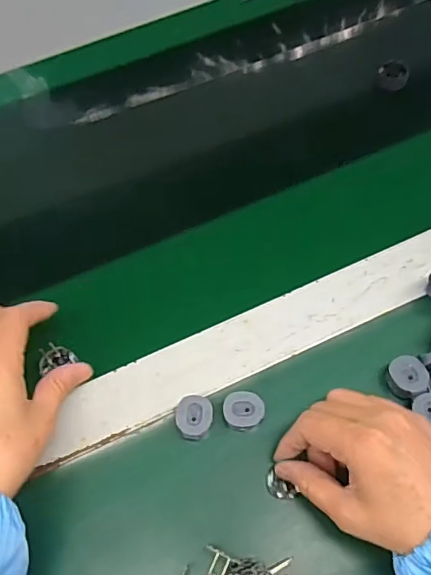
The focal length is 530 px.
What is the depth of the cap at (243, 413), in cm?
37.3
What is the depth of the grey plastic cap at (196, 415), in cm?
37.2
